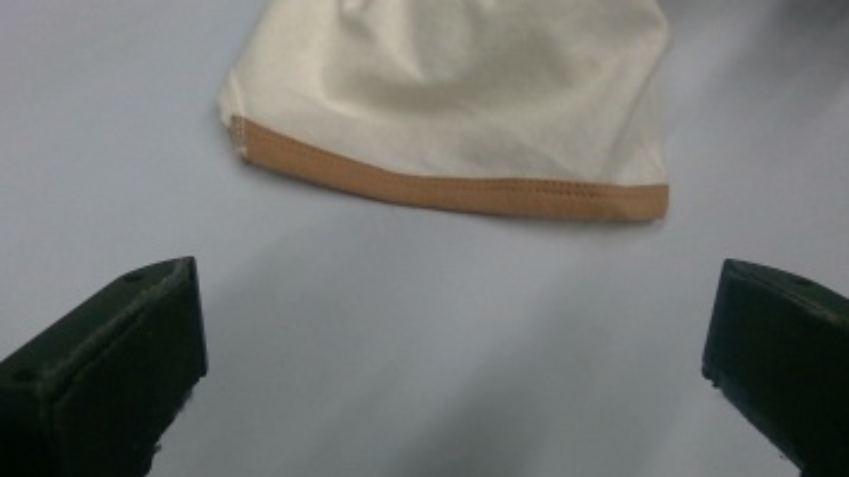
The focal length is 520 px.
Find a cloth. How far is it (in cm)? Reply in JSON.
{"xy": [463, 65], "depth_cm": 16.6}
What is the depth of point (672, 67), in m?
0.22
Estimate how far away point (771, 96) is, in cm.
21.2
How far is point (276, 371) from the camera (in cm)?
14.3
